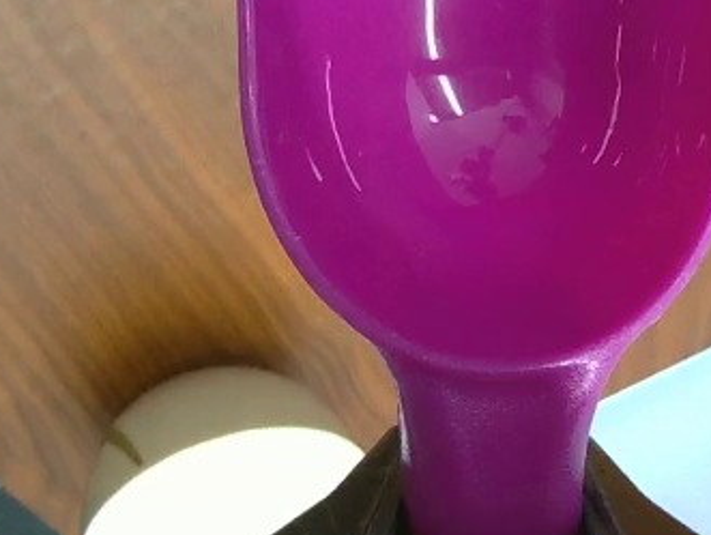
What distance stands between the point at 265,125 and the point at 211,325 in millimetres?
271

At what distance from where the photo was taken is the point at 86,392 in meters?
0.365

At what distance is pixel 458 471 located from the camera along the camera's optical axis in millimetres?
97

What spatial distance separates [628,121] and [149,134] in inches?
8.70

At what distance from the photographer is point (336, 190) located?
4.16 inches

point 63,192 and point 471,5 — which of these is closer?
point 471,5

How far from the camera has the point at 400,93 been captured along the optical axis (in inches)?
4.30

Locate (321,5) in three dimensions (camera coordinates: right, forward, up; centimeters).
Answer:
(-0.4, 10.4, 3.1)

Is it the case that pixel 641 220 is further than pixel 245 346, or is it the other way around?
pixel 245 346

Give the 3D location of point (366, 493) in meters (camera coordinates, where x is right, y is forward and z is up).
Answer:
(0.001, 0.109, -0.029)

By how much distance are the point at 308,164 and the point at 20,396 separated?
0.944 feet

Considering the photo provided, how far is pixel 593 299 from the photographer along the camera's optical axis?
0.098 m

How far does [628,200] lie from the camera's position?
0.103 metres

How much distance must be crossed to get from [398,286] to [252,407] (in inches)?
9.46

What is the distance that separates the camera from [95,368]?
35.9cm

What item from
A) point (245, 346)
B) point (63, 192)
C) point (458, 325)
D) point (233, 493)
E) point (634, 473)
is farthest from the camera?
point (634, 473)

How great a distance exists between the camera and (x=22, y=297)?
0.326 m

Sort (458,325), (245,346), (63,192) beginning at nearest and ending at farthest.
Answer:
(458,325)
(63,192)
(245,346)

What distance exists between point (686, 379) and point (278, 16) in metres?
0.533

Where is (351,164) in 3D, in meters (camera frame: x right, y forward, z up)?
(0.000, 0.107, 0.013)

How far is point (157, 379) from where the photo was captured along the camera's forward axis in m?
0.373

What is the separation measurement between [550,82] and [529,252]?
0.073 feet

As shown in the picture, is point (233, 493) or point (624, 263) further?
point (233, 493)
